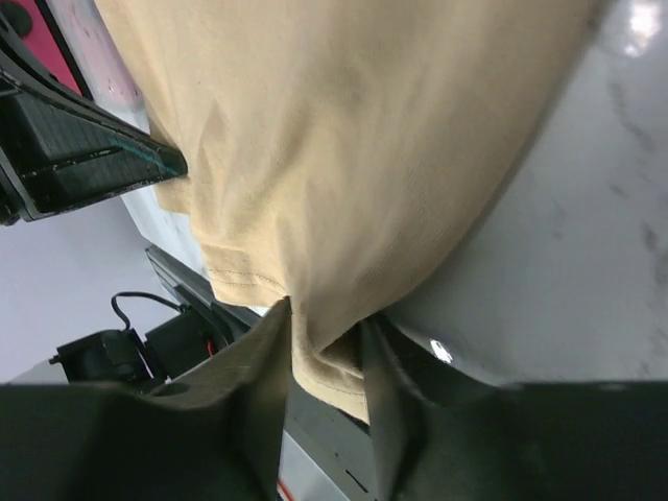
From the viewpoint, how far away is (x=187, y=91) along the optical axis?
17.6 centimetres

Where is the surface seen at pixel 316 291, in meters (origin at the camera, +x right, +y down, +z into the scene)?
(-0.005, 0.012, 0.127)

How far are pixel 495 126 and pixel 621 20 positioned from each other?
0.02 m

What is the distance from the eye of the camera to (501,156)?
0.08 m

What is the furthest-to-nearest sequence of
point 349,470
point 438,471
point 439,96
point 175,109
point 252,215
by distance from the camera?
point 349,470 → point 175,109 → point 252,215 → point 439,96 → point 438,471

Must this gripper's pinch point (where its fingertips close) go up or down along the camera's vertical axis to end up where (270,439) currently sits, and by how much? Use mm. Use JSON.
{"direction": "down", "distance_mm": 18}

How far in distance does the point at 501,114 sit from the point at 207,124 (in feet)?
0.44

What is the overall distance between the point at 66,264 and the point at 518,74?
763 mm

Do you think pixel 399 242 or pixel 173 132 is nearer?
pixel 399 242

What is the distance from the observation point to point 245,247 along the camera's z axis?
19.1 centimetres

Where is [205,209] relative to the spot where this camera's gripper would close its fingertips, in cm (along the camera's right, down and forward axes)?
(-6.0, -4.2, 5.1)

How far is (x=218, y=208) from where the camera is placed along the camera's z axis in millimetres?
188

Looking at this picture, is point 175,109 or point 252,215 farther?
point 175,109

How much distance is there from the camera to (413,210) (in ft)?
0.31

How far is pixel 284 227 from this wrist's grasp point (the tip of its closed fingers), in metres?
0.03

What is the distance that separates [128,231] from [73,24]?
44.0 centimetres

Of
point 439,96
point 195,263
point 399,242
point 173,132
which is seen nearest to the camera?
point 439,96

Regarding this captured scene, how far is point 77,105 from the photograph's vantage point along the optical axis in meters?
0.21

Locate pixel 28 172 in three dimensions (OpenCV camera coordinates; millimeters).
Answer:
(-158, -41, 210)

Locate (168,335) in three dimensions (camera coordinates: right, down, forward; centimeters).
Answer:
(-17.8, 9.1, 44.3)

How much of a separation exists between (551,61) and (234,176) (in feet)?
0.41

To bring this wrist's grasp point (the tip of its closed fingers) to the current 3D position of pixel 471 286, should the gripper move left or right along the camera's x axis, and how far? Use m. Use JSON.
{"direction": "right", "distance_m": 0.037}

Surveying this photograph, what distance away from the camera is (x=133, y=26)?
0.19 metres

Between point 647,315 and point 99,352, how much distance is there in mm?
451

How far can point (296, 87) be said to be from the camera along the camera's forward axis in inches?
4.26

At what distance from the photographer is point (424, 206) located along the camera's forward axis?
0.09 m

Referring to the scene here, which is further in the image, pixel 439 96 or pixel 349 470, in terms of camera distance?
pixel 349 470
